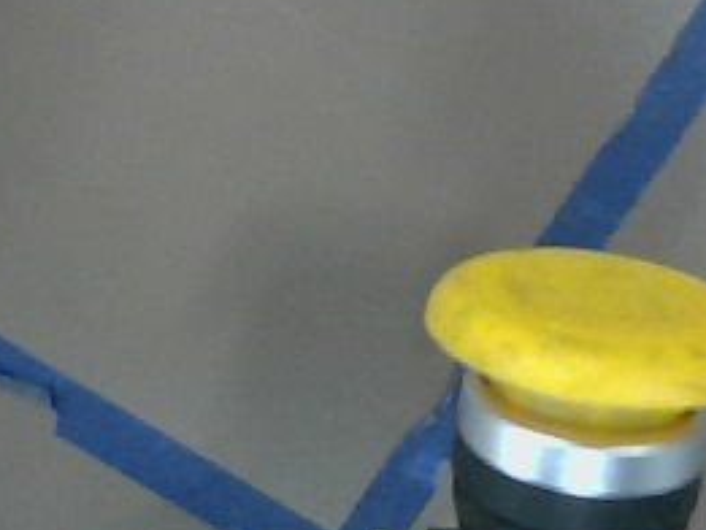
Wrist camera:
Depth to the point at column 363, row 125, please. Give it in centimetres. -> 19.9
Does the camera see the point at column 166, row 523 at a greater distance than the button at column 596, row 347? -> yes
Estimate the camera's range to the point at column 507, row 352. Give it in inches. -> 5.2
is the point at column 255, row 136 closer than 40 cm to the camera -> yes
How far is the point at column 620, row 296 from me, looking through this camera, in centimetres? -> 14.7
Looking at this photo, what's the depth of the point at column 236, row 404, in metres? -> 0.211
